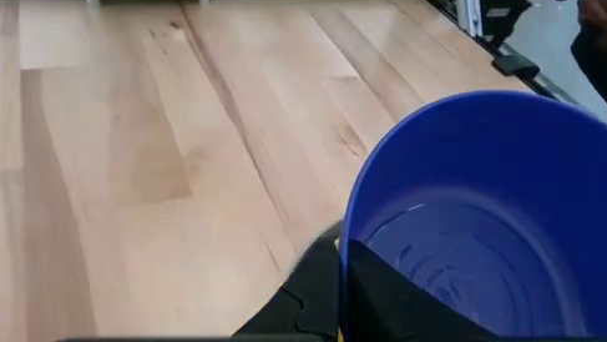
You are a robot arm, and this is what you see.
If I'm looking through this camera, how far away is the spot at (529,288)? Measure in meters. approx. 0.14 m
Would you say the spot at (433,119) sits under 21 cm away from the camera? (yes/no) yes
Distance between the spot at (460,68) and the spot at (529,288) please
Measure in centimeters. approx. 34 cm
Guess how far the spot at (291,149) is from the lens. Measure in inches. approx. 12 in
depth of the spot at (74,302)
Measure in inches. approx. 8 in
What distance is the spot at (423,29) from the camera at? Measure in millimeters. approx. 481 mm
